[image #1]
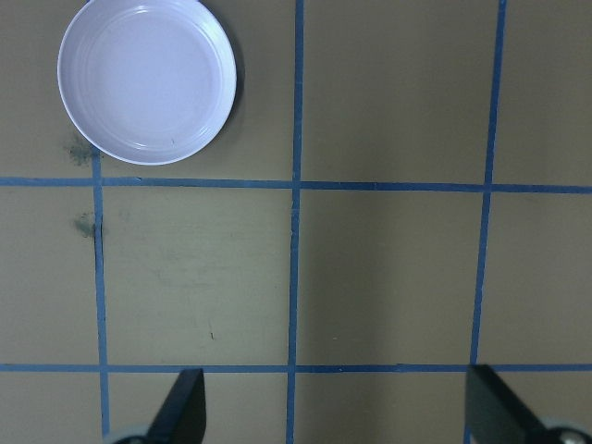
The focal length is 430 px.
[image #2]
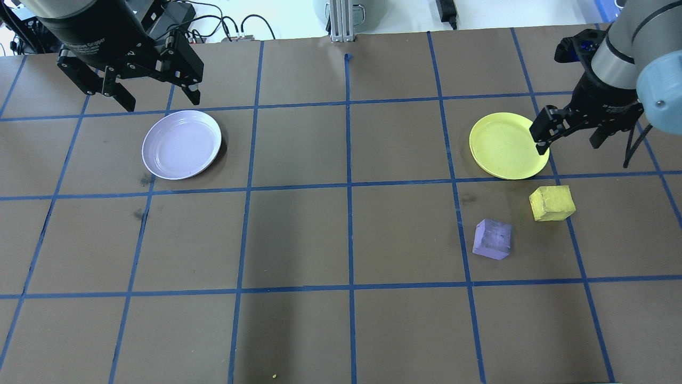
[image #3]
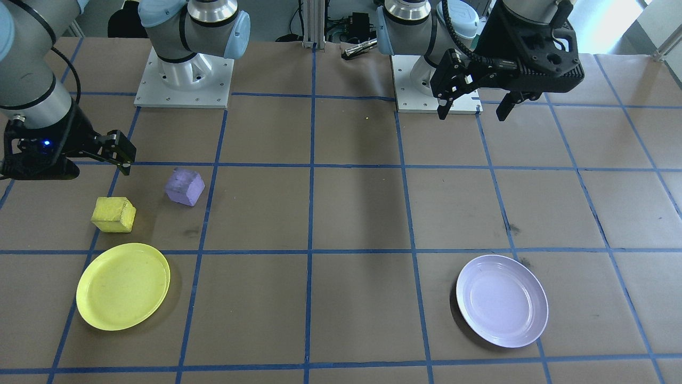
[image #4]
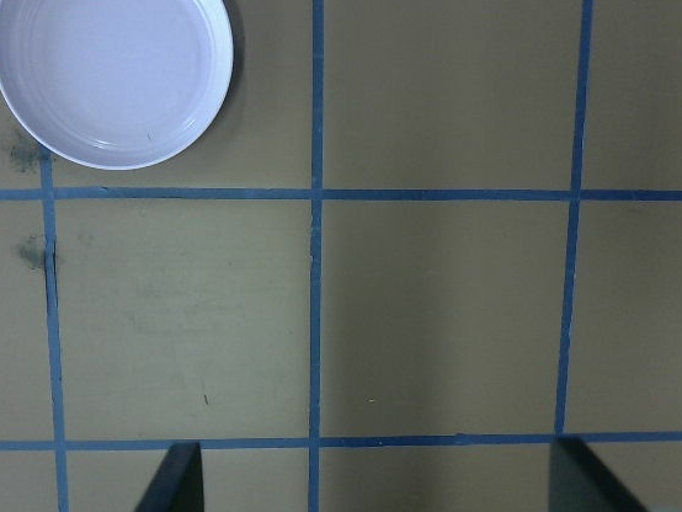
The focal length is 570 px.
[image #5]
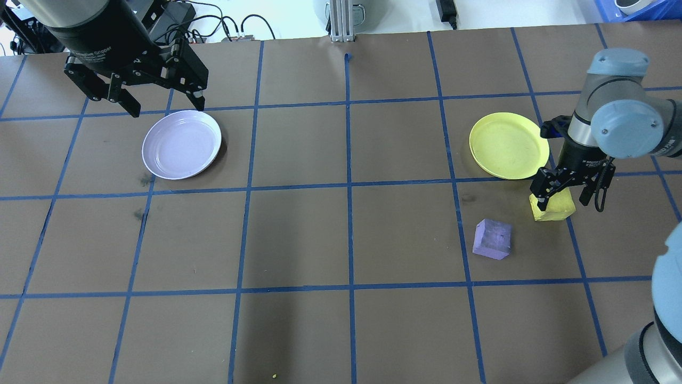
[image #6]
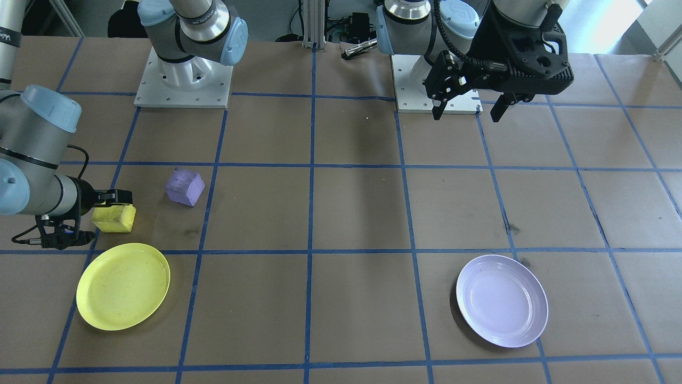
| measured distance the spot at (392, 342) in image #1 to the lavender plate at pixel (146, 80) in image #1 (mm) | 444 |
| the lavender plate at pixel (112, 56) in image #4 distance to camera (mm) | 485 |
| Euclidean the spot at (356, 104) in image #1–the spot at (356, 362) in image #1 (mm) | 328 |
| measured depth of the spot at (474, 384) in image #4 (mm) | 553 |
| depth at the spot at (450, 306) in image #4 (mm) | 540 |
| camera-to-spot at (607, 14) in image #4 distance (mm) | 510 |
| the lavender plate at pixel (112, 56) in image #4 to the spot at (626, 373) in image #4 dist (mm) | 562 |
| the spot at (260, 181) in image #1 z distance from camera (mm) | 523 |
